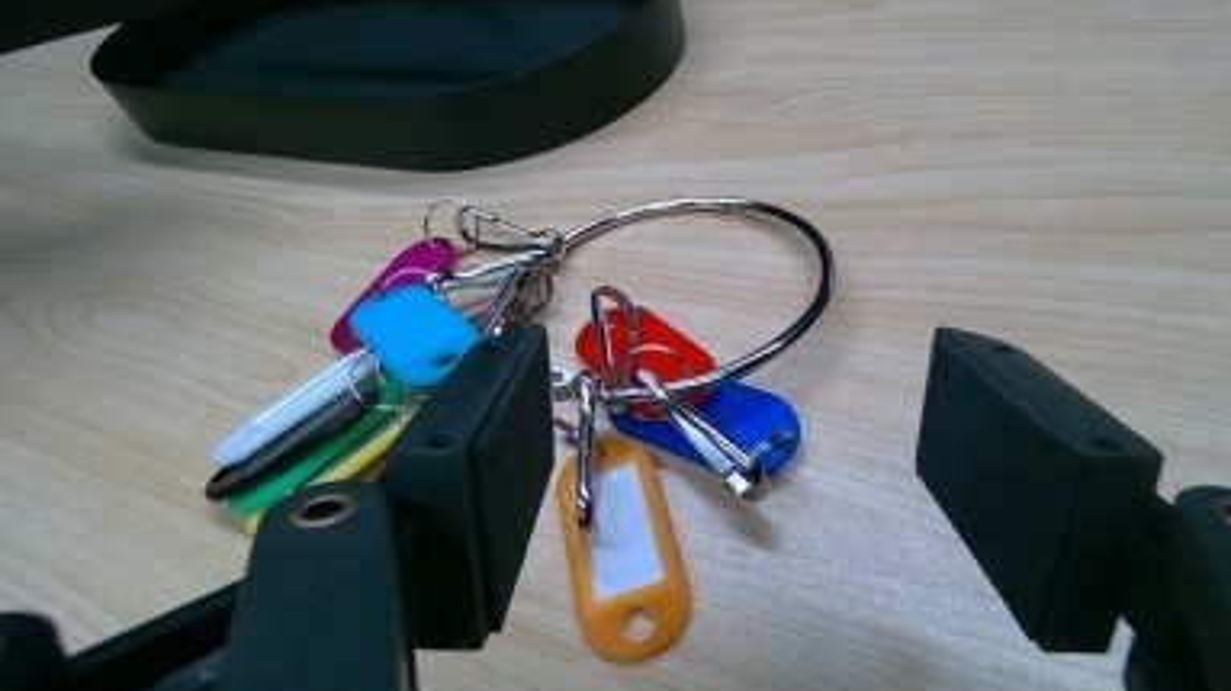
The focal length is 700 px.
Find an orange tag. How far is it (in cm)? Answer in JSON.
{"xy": [631, 586], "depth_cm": 13.3}
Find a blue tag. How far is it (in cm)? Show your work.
Pixel: (413, 329)
Edge pixels: (380, 361), (439, 302)
Span in pixels = sqrt((439 - 380)^2 + (361 - 302)^2) = 83 px
True span: about 2.1 cm
Distance from the camera = focal length * true span / span in pixels = 700 * 2.1 / 83 = 17.7 cm
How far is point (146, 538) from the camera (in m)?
0.17
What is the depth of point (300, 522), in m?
0.07
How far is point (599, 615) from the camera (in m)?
0.13
